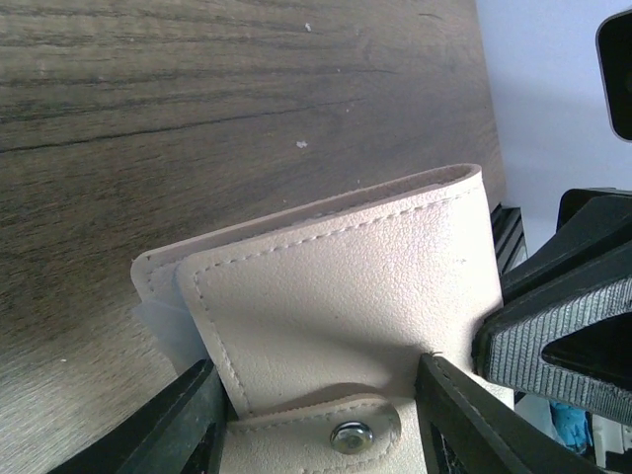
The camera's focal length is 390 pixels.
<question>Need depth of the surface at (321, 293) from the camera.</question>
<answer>8.2 cm</answer>
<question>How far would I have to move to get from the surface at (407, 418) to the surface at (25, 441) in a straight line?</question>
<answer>11.4 cm</answer>
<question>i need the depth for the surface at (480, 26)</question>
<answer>56.8 cm</answer>
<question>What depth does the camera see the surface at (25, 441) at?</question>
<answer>11.6 cm</answer>
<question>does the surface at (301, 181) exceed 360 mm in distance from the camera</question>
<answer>no</answer>
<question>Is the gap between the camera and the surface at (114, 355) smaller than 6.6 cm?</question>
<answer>no</answer>
